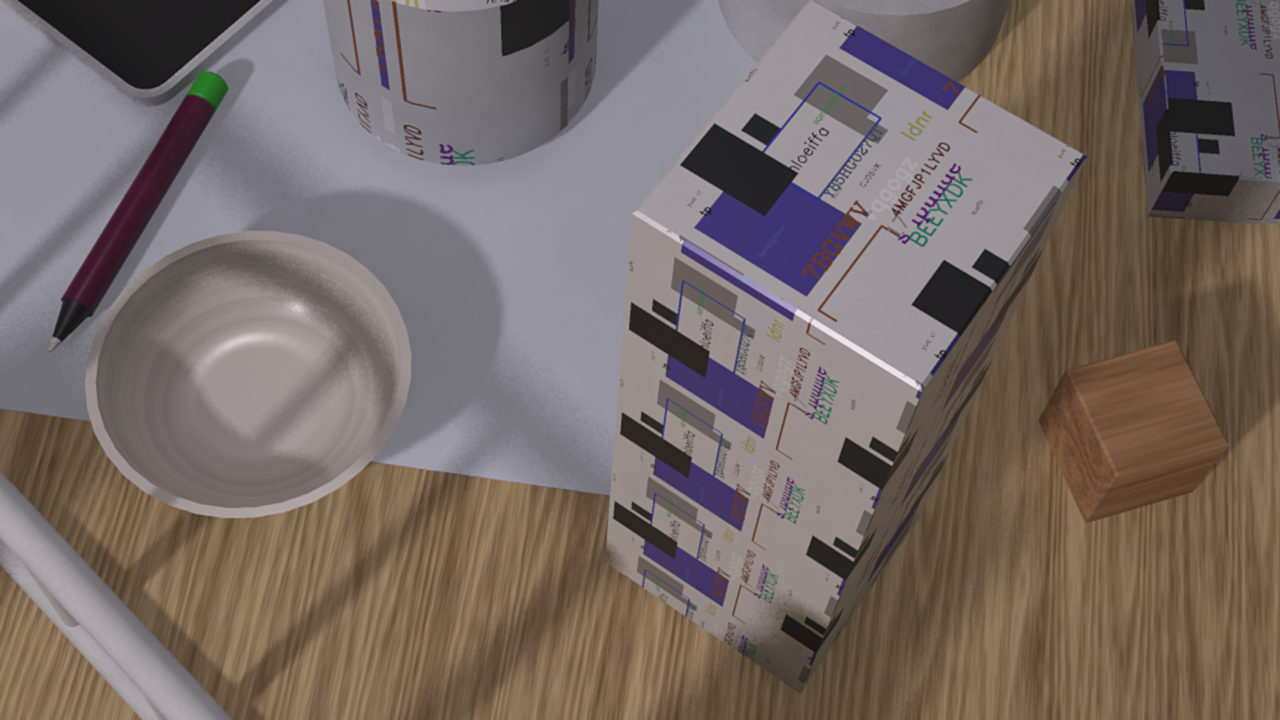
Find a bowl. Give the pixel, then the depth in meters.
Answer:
(248, 374), 0.555 meters

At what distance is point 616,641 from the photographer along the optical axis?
0.527 meters

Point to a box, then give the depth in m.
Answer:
(815, 331), 0.359 m

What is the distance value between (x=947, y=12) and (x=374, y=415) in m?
0.215

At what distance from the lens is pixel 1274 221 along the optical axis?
59.8 cm

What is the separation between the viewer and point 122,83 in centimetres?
59.7

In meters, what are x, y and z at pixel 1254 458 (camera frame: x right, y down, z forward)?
(0.185, 0.030, 0.562)

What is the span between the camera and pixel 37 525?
1.432 feet

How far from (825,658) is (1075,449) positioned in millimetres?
96

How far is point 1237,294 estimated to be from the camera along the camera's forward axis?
0.588m

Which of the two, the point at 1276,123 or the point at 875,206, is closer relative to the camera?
the point at 875,206

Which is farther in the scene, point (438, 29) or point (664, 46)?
point (664, 46)

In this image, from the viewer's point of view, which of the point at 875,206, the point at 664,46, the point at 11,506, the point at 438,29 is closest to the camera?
the point at 875,206

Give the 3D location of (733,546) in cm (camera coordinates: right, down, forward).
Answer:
(2.3, 4.7, 46.8)

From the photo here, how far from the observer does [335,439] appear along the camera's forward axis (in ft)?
1.789

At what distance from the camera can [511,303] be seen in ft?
1.886

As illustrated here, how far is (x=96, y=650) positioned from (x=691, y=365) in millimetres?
205

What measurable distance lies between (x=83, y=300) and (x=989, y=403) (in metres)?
0.275

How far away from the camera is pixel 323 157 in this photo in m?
0.596
